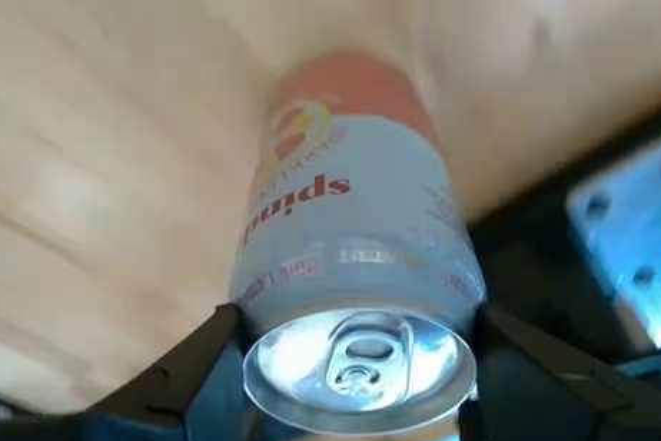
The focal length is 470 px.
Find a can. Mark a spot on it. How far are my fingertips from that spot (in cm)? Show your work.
Where the fingertips would meet: pixel (356, 337), depth ≈ 10.9 cm
Can: pixel (358, 285), depth ≈ 9.2 cm
Forward = object depth − fingertip depth = 9.2 − 10.9 = -1.7 cm
Right of the fingertips ≈ -0.1 cm
Down from the fingertips ≈ -1.3 cm
Total distance = √(forward² + right² + down²) = √((-1.7)² + (-0.1)² + (-1.3)²) = 2.1 cm
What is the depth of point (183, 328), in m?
0.29
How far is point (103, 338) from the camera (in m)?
0.30
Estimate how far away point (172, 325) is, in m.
0.28
